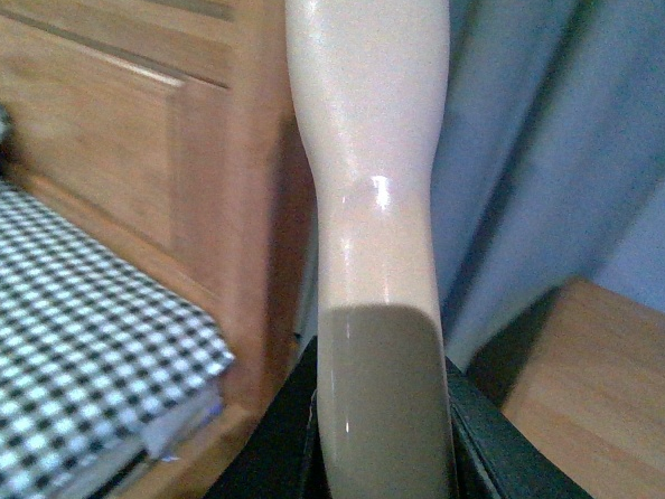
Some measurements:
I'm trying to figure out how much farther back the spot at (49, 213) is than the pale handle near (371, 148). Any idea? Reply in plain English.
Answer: The depth of the spot at (49, 213) exceeds that of the pale handle near (371, 148) by 56.8 centimeters.
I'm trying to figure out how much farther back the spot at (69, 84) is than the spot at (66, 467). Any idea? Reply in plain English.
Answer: The depth of the spot at (69, 84) exceeds that of the spot at (66, 467) by 19.1 centimeters.
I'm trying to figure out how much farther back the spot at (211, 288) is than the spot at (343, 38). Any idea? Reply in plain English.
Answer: The depth of the spot at (211, 288) exceeds that of the spot at (343, 38) by 39.6 centimeters.
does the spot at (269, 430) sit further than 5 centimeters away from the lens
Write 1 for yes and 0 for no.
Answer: 1
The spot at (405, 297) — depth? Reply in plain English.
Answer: The spot at (405, 297) has a depth from the camera of 7.7 centimeters.
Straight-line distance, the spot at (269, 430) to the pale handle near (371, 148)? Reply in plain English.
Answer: From the spot at (269, 430) to the pale handle near (371, 148) it is 5.5 centimeters.
